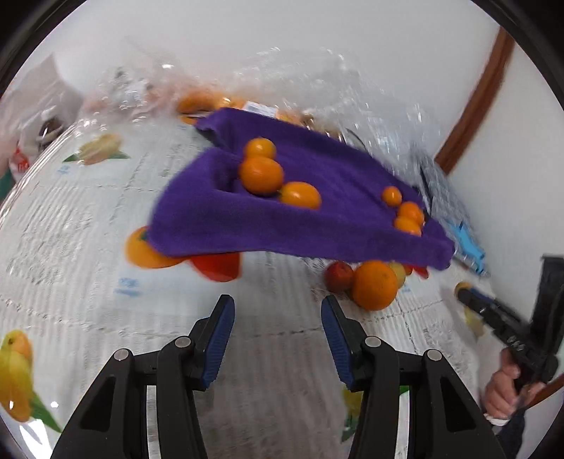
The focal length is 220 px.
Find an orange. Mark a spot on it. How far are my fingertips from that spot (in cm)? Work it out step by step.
Where the fingertips would meet: at (278, 301), depth ≈ 13.1 cm
Orange: at (261, 176), depth ≈ 18.2 cm
Forward = object depth - fingertip depth = 18.2 - 13.1 = 5.1 cm
Right of the fingertips ≈ -1.5 cm
Down from the fingertips ≈ -9.5 cm
Straight-line distance = sqrt(forward^2 + right^2 + down^2) = sqrt(5.1^2 + (-1.5)^2 + (-9.5)^2) = 10.9 cm
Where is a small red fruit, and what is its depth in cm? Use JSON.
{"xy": [337, 276], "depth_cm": 15.5}
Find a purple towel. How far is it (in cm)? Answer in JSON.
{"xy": [204, 212], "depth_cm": 13.1}
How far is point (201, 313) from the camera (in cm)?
11.6
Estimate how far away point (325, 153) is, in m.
0.322
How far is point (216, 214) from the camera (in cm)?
13.4
